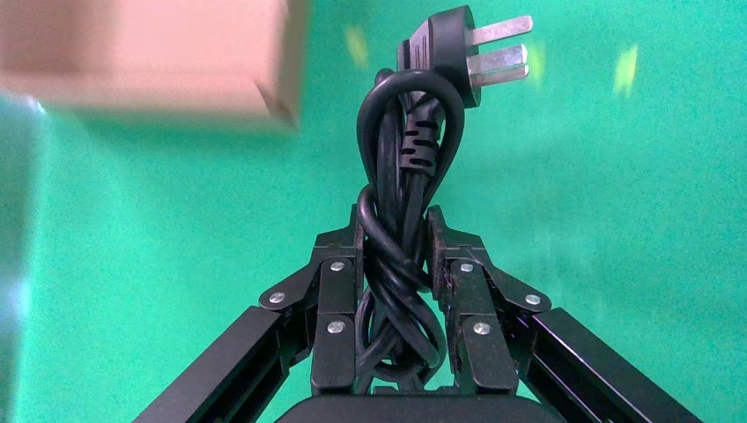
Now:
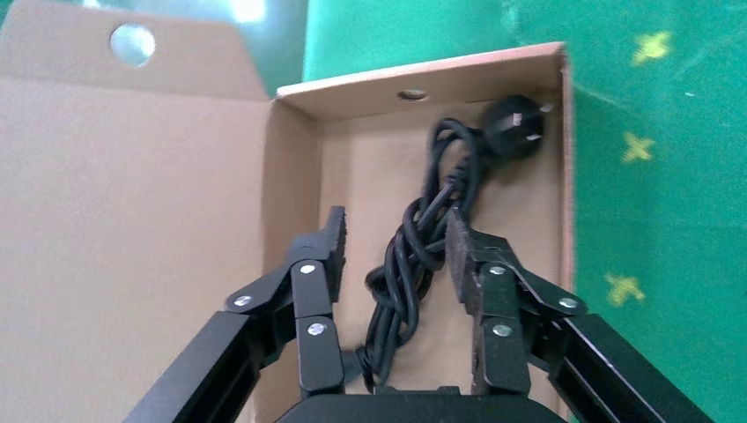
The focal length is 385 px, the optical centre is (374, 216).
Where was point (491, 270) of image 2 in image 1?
on the gripper
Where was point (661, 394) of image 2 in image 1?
on the gripper
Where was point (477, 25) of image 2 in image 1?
out of view
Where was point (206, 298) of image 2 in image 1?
out of view
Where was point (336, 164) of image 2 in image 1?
out of view
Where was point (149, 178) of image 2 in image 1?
out of view
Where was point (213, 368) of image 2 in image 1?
on the gripper
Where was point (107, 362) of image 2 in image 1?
out of view
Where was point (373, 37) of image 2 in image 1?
out of view
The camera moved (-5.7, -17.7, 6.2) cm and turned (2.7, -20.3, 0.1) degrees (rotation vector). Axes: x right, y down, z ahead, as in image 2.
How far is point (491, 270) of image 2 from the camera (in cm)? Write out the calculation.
In image 1: it moves with the camera, so can't triangulate
Estimated depth ≈ 11.9 cm
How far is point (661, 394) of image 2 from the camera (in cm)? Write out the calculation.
In image 1: it moves with the camera, so can't triangulate
Estimated depth ≈ 7.8 cm
